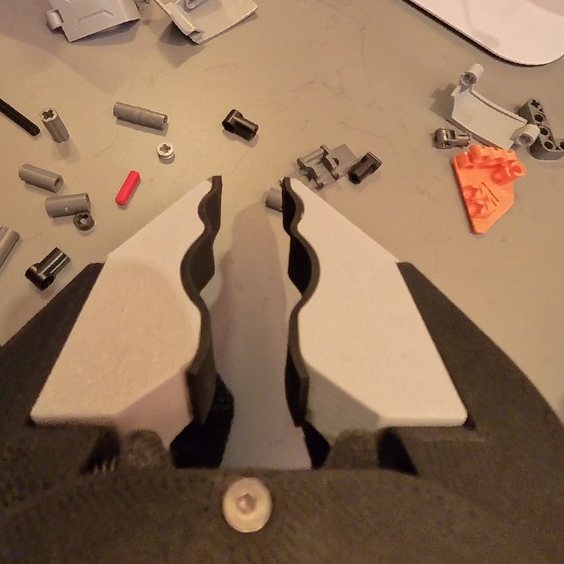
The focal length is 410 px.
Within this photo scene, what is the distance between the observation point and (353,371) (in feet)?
0.24

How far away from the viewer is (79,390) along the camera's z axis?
6.8cm

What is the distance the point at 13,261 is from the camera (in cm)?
15.8

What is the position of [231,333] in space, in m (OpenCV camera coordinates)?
(-0.020, 0.019, 0.164)

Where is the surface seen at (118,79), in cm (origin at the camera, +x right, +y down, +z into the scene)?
(-8.1, -10.0, 18.6)

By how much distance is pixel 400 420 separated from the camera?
0.224ft

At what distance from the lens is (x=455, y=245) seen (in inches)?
7.37

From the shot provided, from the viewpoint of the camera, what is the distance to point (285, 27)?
0.21 metres

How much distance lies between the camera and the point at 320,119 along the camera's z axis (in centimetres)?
19.5

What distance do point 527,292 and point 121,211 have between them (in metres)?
0.18

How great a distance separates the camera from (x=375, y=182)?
0.19 metres

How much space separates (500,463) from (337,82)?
0.19 meters

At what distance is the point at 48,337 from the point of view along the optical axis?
0.245ft

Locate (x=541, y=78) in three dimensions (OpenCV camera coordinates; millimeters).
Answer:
(141, -112, 221)
